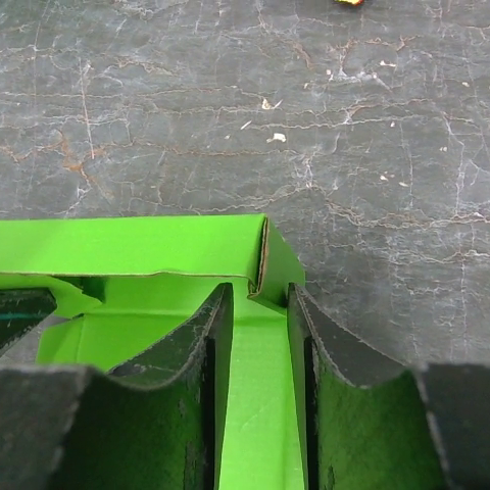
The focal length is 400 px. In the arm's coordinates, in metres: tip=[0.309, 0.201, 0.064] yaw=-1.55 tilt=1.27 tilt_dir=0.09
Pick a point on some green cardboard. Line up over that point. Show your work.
Green cardboard: at (101, 254)
Where the gripper would land: (258, 294)
Offset right in the image ≈ -0.045 m
Offset up in the image ≈ 0.008 m
Image right, in the arm's axes = (cos(yaw), sin(yaw)) = (cos(-1.55), sin(-1.55)) = (0.021, -1.000)
Image up, in the arm's axes = (-sin(yaw), cos(yaw)) = (1.000, 0.021)
Move = offset right × image right + offset up × image up = -0.045 × (0.021, -1.000) + 0.008 × (1.000, 0.021) = (0.007, 0.045) m
New position = tip + move = (0.309, 0.201) + (0.007, 0.045) = (0.316, 0.246) m
Distance to move = √(0.007² + 0.045²) = 0.046 m
Lined up already (within 0.02 m)? 0.046 ≥ 0.02, so no
